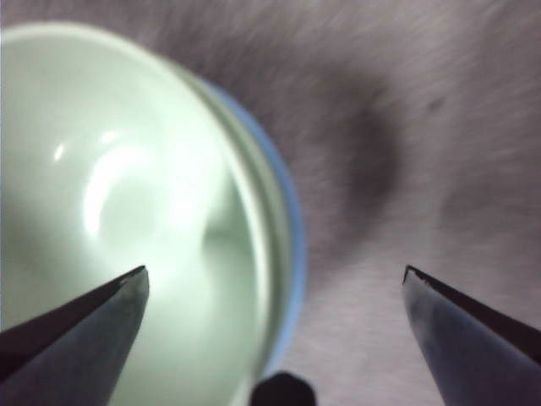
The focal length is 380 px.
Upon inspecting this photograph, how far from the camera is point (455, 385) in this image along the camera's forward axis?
0.340 feet

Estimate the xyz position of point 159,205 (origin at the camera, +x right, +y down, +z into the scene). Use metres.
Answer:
(-0.057, 0.002, 0.184)

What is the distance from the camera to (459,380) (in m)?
0.102

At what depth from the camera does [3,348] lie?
0.077m

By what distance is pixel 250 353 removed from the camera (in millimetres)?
118

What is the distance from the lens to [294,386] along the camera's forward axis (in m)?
0.115

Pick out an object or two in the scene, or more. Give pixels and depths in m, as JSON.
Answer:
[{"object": "green bowl", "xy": [110, 194], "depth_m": 0.186}]

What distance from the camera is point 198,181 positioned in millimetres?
177

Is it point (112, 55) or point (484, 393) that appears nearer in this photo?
point (484, 393)

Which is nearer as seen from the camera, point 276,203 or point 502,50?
point 276,203

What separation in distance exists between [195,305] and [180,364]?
1.01 inches

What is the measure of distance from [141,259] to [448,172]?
147 millimetres

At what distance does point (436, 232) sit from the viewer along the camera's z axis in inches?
6.44

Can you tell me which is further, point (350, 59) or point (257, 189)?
point (350, 59)

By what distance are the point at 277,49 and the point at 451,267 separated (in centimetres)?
12.6

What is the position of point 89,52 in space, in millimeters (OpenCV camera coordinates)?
(-66, -53, 135)

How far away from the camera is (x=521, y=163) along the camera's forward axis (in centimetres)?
15.3

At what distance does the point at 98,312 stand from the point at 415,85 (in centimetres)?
14.7
